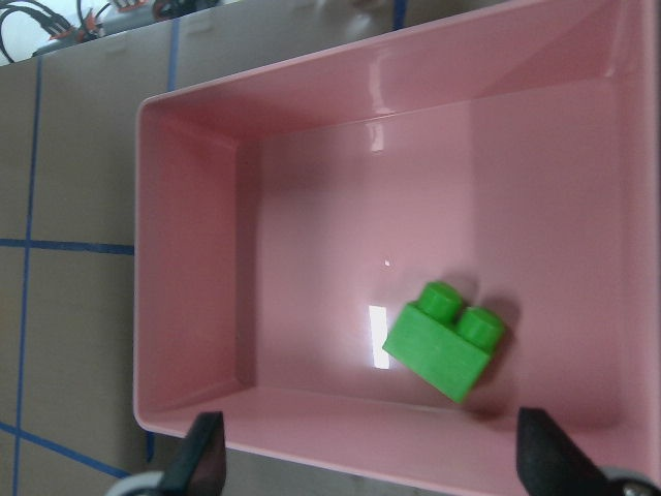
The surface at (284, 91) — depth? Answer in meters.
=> Close to 0.33 m.
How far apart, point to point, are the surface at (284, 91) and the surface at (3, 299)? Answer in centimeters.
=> They're about 53 cm apart.
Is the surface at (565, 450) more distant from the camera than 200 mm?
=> no
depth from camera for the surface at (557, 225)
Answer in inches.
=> It's about 12 in away.
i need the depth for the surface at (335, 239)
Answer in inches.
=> That's 15 in.
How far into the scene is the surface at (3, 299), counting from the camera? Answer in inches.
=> Its depth is about 25 in.
